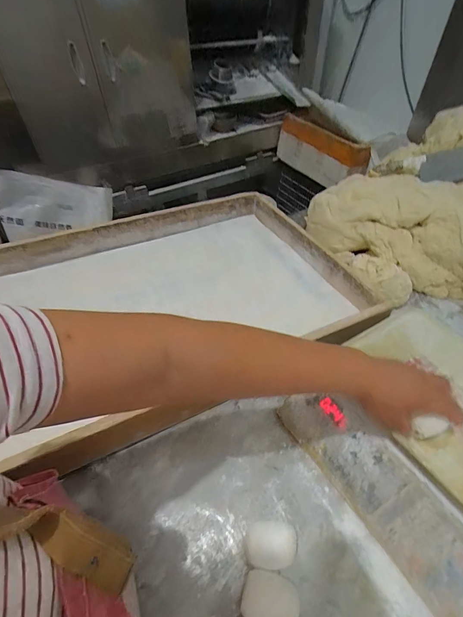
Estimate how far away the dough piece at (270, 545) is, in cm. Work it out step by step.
Opposite edges: (244, 545), (297, 545)
Physical size ≈ 6.5 cm
Size in the image = 297 − 244 = 53 px
Focal length ≈ 300 px
Distance from the camera = focal length × physical size / size in the image = 300 × 6.5 / 53 = 36.8 cm
